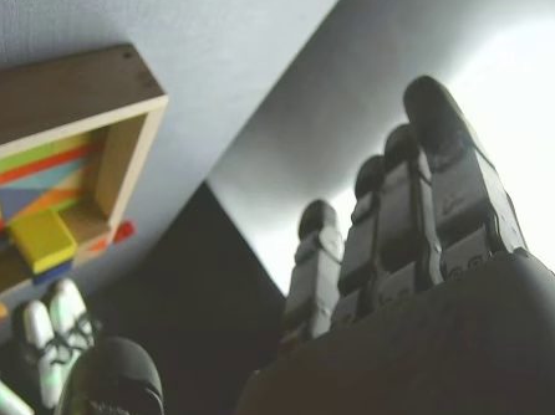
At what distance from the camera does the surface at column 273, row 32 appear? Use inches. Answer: 10.6 in
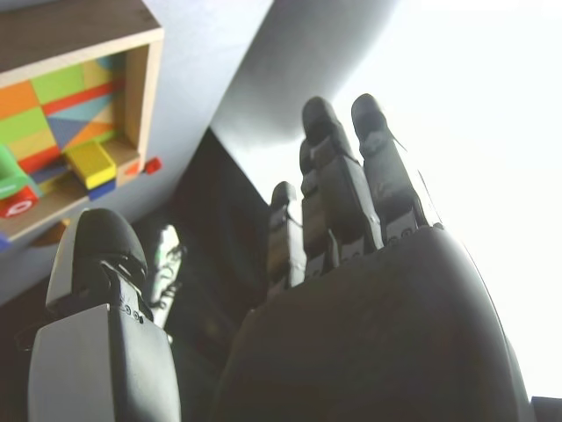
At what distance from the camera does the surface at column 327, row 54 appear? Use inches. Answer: 15.9 in
